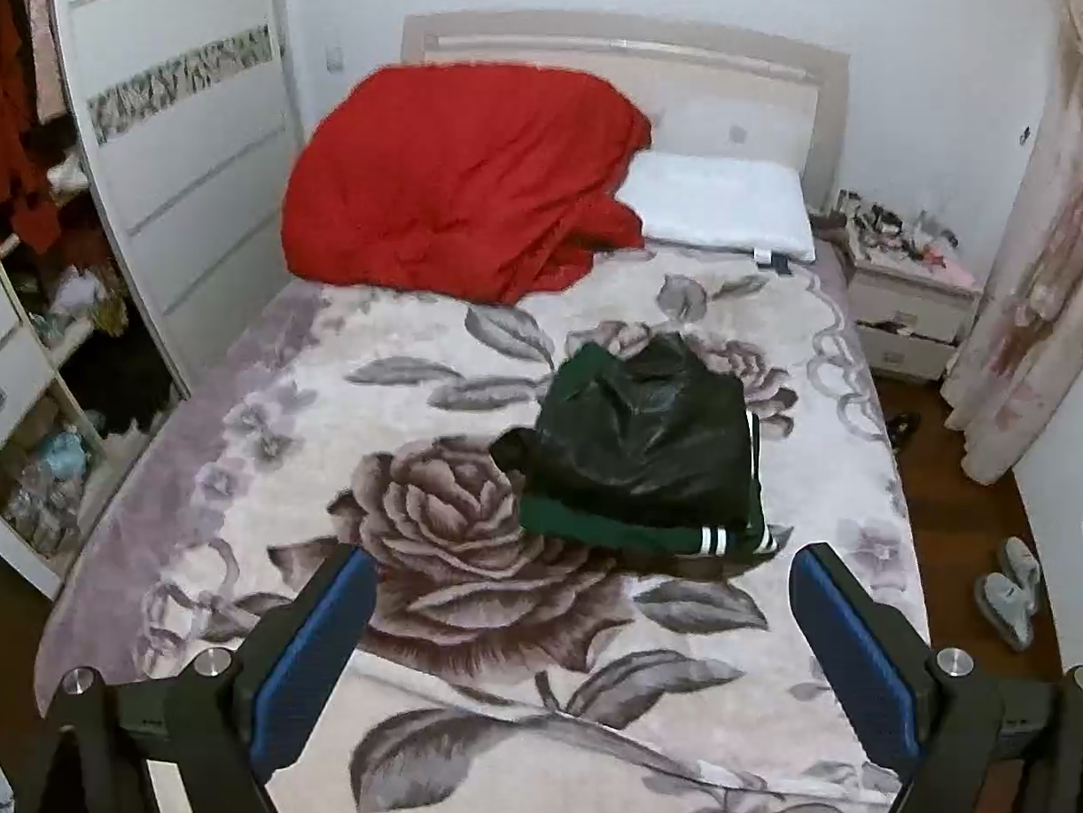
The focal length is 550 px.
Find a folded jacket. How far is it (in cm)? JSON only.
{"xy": [645, 448], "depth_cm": 57.8}
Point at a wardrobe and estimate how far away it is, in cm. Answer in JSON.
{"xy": [168, 82], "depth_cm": 92.8}
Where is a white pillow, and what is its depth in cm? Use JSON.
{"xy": [717, 208], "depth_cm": 116.0}
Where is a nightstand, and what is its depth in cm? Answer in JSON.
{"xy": [912, 304], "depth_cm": 122.0}
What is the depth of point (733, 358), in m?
0.899
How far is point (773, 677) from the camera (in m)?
0.510
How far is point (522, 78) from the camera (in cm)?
110.2
